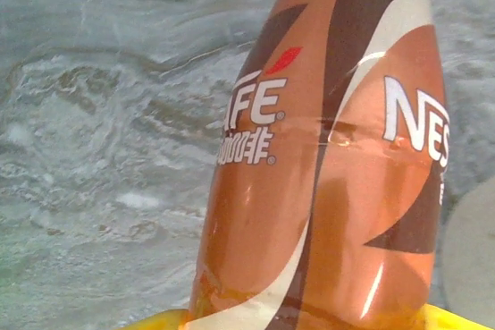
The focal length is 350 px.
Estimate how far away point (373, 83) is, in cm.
6.7
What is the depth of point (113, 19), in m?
0.340
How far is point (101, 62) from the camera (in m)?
0.321
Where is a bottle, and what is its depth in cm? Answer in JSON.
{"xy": [316, 254], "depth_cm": 6.2}
